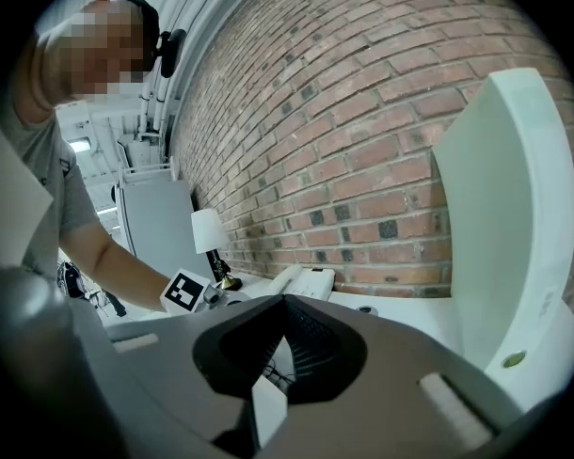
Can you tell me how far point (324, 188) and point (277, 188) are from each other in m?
0.18

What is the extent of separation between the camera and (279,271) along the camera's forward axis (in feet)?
1.91

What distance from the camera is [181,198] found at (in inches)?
36.79

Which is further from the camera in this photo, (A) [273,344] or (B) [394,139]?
(B) [394,139]

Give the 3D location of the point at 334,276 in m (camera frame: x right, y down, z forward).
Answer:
(0.145, 0.146, 0.413)

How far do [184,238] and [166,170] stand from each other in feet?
3.40

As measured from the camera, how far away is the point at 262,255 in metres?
0.64

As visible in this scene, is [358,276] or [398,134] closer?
[398,134]

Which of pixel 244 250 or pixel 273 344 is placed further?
pixel 244 250

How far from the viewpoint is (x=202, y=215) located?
21.78 inches

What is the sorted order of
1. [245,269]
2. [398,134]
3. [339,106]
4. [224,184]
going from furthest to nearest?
[245,269] → [224,184] → [339,106] → [398,134]

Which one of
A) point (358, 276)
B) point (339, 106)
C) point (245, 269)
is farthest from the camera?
point (245, 269)

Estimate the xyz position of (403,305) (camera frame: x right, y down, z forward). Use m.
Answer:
(0.266, 0.175, 0.250)

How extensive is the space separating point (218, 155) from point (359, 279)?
854 millimetres

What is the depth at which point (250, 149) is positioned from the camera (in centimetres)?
50.5

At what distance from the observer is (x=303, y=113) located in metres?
0.33

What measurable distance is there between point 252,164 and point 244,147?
9.4 cm

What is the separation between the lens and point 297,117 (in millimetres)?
346

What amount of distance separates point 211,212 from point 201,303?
1.468ft

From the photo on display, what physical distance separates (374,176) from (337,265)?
261 millimetres

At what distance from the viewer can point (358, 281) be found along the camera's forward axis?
36.4cm

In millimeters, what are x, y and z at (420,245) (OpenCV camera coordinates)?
(291, 37, 243)

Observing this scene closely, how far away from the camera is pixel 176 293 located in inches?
7.51
